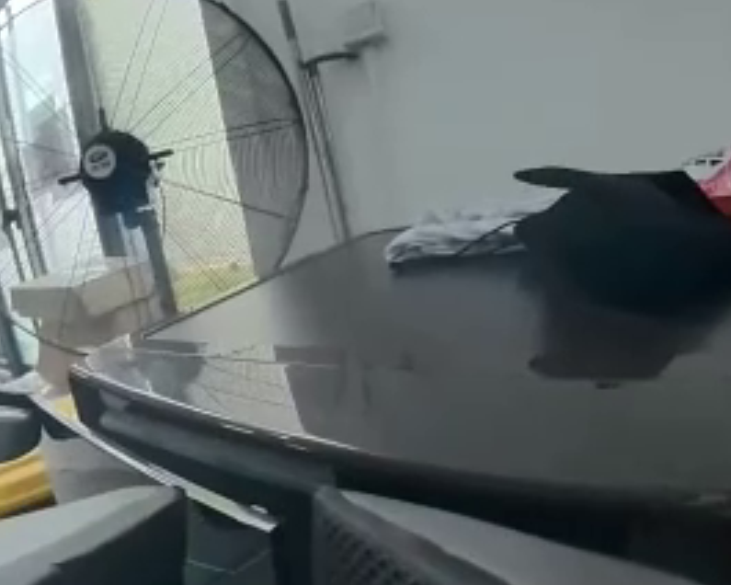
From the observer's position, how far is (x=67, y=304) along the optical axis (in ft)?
3.451

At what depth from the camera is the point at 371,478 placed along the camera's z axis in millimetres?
114

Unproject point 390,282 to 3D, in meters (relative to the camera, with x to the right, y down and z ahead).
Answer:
(0.017, -0.006, 0.286)

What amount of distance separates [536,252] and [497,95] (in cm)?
59.6

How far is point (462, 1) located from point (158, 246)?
0.801 m

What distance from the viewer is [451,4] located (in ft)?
2.373

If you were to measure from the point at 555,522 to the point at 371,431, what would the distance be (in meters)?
0.055

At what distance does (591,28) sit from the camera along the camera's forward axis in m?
0.669

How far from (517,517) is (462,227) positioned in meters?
0.279

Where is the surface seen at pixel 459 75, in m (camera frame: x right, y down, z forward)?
(0.193, -0.404, 0.762)

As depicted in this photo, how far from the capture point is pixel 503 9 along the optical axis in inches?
27.67

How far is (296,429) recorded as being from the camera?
0.126 m

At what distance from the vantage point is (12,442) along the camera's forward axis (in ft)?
0.510

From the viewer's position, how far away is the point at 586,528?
9.2 centimetres

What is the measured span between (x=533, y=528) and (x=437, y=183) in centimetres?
78.8

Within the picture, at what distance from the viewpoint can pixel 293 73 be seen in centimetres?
81.4

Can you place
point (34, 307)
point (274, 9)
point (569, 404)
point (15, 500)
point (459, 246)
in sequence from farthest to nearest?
point (34, 307) → point (274, 9) → point (15, 500) → point (459, 246) → point (569, 404)

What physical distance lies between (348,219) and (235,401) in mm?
736

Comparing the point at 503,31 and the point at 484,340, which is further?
the point at 503,31

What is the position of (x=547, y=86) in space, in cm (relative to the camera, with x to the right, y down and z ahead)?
(34.5, -36.2, 72.3)

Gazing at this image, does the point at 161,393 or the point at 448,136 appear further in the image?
the point at 448,136

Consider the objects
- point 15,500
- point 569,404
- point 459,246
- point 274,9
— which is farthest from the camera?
point 274,9

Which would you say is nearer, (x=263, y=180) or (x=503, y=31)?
(x=503, y=31)
